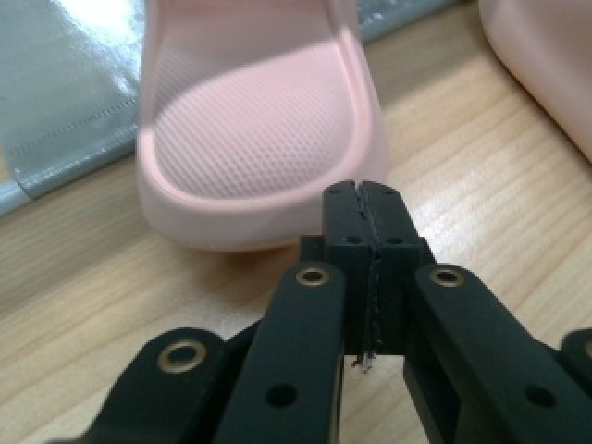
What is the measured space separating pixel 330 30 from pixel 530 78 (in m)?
0.11

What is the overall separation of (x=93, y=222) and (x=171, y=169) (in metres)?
0.06

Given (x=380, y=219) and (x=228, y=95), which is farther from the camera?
(x=228, y=95)

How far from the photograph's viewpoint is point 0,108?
0.657ft

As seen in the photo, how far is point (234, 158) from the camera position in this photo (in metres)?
0.13

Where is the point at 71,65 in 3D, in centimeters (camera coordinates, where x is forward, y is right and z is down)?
(21.5, -11.4, -8.0)

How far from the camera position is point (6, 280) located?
15.7 centimetres

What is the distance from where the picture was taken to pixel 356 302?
0.268 ft

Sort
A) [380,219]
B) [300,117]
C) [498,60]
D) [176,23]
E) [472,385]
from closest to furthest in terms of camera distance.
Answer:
[472,385] → [380,219] → [300,117] → [176,23] → [498,60]

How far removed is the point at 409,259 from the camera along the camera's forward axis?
0.08 m

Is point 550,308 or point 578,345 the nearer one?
point 578,345

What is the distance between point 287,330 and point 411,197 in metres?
0.12

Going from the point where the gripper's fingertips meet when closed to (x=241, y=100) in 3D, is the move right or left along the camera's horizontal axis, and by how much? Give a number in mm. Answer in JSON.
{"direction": "left", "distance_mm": 33}

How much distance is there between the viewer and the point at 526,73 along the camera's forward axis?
189 millimetres

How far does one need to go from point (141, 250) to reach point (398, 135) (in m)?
0.12

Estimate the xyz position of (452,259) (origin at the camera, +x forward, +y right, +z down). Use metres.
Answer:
(0.151, 0.061, 0.015)

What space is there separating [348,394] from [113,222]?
11.3 centimetres

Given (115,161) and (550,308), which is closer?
(550,308)

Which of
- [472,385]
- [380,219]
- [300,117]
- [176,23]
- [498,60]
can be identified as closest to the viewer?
[472,385]

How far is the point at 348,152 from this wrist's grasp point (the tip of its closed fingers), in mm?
22

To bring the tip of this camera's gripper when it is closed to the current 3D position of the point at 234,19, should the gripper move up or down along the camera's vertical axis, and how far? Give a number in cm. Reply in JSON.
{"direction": "up", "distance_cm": 7.8}

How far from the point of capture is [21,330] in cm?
14.6

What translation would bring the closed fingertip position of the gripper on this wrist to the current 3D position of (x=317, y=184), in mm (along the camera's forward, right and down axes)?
(4, -8, -6)

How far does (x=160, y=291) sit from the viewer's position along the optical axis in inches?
5.95

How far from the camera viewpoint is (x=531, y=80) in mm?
187

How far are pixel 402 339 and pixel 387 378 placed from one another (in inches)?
2.18

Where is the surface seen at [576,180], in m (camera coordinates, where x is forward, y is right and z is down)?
(0.168, 0.125, -0.019)
